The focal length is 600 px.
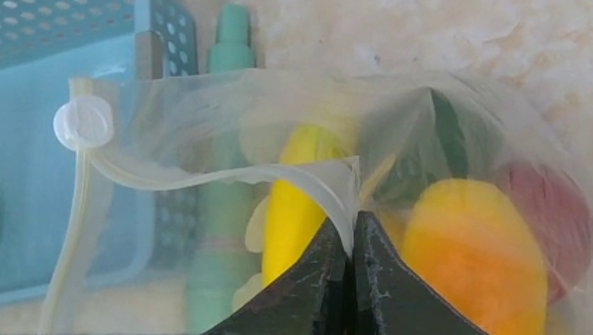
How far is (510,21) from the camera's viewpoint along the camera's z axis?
14.46 inches

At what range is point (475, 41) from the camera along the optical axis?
1.225 feet

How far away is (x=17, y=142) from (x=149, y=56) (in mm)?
194

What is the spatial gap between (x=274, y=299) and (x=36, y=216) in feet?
1.398

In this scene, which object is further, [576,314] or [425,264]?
[576,314]

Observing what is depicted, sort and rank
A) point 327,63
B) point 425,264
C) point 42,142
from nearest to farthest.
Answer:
point 425,264 → point 327,63 → point 42,142

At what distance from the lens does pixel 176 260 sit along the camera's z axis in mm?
362

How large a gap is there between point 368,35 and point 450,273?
214 millimetres

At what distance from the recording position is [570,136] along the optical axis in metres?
0.339

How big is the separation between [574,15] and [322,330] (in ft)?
1.114

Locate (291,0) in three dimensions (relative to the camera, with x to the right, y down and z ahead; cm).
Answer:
(-0.3, -12.0, 43.2)

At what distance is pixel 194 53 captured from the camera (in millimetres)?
438

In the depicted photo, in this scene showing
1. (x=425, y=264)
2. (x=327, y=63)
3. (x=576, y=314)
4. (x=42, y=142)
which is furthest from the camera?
(x=42, y=142)

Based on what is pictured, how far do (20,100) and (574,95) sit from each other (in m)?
0.419

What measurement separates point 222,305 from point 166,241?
4.8cm

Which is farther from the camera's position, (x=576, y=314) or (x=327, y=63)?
(x=327, y=63)

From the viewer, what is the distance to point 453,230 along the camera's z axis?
238 millimetres

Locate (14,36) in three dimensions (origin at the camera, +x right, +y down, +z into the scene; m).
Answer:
(-0.209, -0.098, 0.471)

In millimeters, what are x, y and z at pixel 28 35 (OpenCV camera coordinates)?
(-198, -99, 470)

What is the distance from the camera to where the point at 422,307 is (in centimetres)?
8.6

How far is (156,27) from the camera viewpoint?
0.376 metres

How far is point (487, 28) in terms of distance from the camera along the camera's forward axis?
0.372 meters

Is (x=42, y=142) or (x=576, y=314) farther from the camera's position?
(x=42, y=142)
